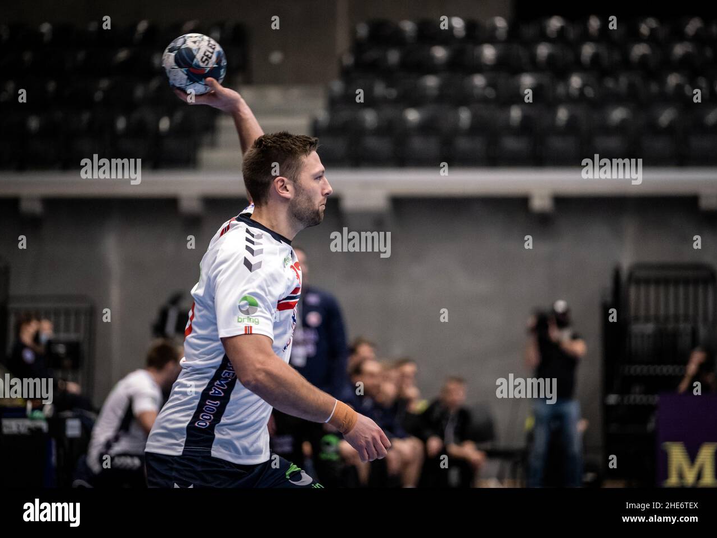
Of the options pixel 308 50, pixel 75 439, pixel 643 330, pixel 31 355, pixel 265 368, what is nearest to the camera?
pixel 265 368

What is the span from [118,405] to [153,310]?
5.70 m

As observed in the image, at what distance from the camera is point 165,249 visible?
36.4 ft

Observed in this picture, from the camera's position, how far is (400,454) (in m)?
7.84

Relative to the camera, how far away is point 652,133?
417 inches

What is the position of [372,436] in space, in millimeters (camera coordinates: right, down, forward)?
(42, 506, 2713)

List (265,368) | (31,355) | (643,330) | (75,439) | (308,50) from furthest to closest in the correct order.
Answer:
(308,50) → (643,330) → (31,355) → (75,439) → (265,368)

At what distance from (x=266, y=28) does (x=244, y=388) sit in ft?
38.8

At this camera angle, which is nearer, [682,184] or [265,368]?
[265,368]

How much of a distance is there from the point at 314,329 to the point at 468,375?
16.9 ft

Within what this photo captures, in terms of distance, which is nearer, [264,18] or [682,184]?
[682,184]

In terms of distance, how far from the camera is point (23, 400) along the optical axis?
19.6 ft

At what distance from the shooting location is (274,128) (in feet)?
38.1

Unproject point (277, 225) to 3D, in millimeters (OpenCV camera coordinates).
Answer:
(-270, -145, 3003)

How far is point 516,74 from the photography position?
11722 millimetres

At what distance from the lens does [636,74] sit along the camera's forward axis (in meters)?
11.5

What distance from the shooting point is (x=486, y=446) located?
9458 millimetres

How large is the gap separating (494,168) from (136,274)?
14.8 feet

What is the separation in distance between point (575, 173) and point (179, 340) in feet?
15.9

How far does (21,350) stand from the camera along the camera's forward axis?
806 centimetres

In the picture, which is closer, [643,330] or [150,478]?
[150,478]

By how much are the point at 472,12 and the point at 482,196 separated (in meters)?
4.25

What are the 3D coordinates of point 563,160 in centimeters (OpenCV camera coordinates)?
(239, -127, 1052)
